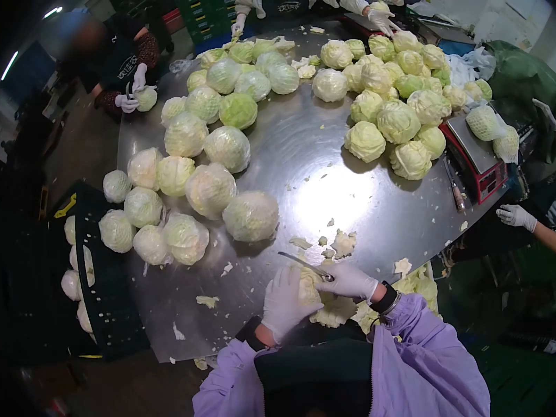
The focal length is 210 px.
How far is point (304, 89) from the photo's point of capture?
72.5 centimetres

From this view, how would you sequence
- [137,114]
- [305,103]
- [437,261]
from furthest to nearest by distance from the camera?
[437,261], [137,114], [305,103]

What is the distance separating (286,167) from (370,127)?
0.27 m

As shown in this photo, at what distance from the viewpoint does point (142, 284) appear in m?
0.59

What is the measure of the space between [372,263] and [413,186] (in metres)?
0.27

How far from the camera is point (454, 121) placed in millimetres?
496

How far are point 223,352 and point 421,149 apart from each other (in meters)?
0.69

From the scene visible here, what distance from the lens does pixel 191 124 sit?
1.862ft

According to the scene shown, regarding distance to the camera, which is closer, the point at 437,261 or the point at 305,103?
the point at 305,103

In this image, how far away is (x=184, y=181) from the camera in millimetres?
567

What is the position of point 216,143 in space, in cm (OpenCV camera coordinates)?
(-17.3, -17.7, 55.6)

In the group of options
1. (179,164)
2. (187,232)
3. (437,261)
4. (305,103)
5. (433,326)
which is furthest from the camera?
(437,261)

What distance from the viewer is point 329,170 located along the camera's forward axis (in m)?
0.62

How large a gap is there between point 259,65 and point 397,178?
639 mm

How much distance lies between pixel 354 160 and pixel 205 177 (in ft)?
1.42

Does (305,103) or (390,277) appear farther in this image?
(305,103)

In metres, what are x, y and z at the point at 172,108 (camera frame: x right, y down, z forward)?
(-0.384, -0.352, 0.638)

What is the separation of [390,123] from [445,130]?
284 millimetres

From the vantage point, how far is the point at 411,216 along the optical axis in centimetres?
54.6

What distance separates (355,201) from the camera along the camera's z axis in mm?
582

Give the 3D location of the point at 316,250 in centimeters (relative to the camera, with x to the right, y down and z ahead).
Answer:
(10.2, 11.3, 55.8)

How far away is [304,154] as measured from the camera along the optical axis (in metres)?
0.64

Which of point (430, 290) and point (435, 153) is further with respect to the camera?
point (430, 290)
